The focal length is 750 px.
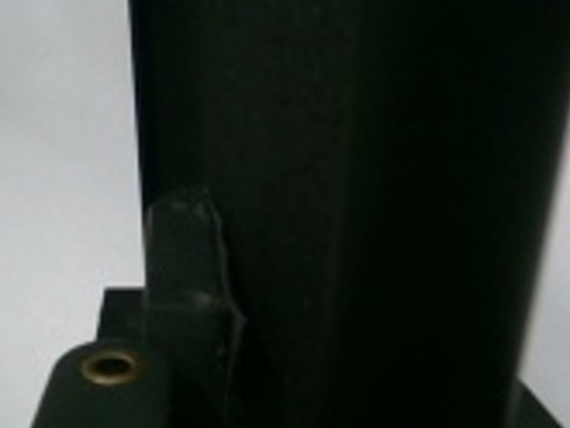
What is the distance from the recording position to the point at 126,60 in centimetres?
29.3

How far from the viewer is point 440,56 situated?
4.3cm

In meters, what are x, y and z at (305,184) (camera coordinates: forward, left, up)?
(0.057, -0.001, 0.002)

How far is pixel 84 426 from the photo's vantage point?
67 millimetres

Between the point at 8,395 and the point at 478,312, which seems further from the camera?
the point at 8,395

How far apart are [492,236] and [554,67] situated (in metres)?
0.01

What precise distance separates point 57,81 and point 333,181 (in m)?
0.25

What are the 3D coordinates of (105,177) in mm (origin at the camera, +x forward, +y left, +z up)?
(244, 60, 12)

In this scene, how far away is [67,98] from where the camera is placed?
0.895 ft

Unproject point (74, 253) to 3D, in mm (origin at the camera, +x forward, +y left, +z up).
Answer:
(220, 64, -12)

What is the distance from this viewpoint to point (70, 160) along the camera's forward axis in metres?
0.25

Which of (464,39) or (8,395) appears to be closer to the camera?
(464,39)

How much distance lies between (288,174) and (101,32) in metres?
0.27

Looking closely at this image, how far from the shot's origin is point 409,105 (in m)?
0.04

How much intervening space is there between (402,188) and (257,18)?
0.03 meters

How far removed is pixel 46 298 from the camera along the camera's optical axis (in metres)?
0.21

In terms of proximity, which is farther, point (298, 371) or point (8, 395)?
point (8, 395)

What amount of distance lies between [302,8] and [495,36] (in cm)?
1.6

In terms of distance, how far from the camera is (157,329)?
0.267 feet

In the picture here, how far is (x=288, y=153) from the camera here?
0.06 meters

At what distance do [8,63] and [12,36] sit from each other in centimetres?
2.0
